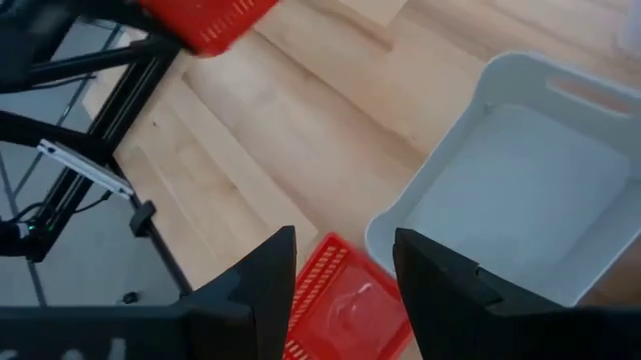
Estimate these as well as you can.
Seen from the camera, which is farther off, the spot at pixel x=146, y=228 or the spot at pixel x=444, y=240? the spot at pixel x=146, y=228
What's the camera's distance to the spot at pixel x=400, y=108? approx. 0.361 meters
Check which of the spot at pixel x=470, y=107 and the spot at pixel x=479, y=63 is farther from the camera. the spot at pixel x=479, y=63
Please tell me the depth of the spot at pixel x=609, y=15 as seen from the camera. approx. 0.288 meters
